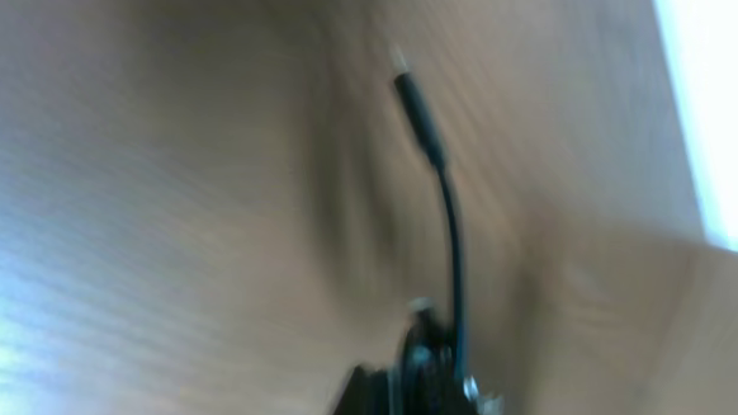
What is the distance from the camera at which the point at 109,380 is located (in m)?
0.192

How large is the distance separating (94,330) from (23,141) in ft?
0.274

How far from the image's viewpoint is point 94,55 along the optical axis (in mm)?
158

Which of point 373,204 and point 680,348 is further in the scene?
point 680,348

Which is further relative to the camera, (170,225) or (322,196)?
(322,196)

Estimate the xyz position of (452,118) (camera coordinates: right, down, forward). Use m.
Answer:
(0.060, -0.064, 0.294)

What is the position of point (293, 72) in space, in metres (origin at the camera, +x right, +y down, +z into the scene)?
(-0.038, -0.068, 0.210)

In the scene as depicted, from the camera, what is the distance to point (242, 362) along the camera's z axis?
236 millimetres

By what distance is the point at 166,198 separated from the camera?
188 millimetres

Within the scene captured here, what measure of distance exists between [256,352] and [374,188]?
0.120 m

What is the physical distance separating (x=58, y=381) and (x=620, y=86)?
0.558 meters

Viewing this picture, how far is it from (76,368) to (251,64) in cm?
15.5

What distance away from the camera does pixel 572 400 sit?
0.554 meters

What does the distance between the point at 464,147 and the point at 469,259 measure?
0.101 metres

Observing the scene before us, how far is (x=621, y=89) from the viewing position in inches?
18.45

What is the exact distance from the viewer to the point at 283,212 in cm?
22.7

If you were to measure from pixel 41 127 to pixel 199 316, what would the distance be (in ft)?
0.355

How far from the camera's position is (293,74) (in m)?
0.210

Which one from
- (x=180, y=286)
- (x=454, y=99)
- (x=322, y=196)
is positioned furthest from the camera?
(x=454, y=99)

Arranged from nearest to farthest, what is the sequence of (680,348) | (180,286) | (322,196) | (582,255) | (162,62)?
(162,62)
(180,286)
(322,196)
(582,255)
(680,348)

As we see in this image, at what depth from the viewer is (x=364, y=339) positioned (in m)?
0.295

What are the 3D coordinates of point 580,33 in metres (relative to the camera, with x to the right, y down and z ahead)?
(0.202, -0.166, 0.381)

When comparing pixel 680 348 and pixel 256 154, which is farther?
pixel 680 348
